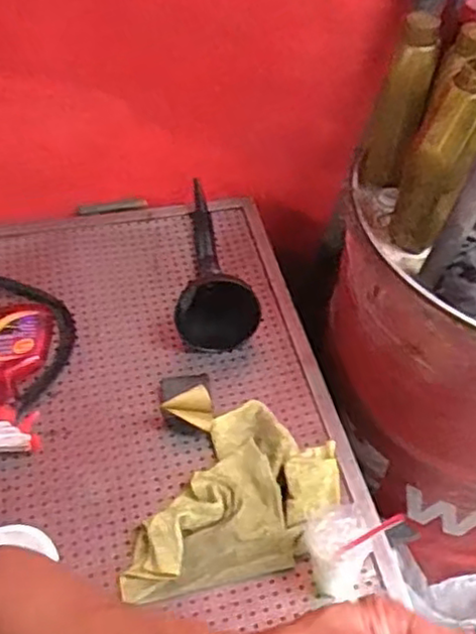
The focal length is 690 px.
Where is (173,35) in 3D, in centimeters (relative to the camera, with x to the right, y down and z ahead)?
(-10.1, -44.6, 110.4)

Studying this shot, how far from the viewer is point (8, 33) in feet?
3.510

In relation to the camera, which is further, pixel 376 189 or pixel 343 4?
pixel 343 4

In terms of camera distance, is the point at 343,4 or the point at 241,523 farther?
the point at 343,4

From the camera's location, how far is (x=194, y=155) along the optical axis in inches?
48.58

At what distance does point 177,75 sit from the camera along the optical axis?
1.159 m

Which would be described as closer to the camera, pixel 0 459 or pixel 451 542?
pixel 0 459

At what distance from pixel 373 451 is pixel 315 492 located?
25.5cm

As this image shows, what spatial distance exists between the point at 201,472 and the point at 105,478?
128 millimetres

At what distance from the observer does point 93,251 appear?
1178mm

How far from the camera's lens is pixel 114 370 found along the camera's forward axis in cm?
102.9

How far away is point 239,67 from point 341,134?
0.212 m

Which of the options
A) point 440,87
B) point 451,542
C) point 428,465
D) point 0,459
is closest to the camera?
point 440,87

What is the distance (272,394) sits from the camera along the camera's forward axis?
1005 mm

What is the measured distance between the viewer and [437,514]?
3.526 feet

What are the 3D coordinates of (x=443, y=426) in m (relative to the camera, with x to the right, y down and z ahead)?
(0.286, 0.154, 0.943)

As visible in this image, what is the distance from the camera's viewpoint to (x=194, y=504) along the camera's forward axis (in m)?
0.864

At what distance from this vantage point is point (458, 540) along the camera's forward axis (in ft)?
3.699

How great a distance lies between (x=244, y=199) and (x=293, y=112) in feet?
0.571

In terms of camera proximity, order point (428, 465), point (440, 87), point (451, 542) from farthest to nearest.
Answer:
1. point (451, 542)
2. point (428, 465)
3. point (440, 87)

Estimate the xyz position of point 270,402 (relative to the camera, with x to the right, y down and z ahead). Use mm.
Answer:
(48, 125, 994)

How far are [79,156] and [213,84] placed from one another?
265 millimetres

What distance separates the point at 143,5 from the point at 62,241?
1.300ft
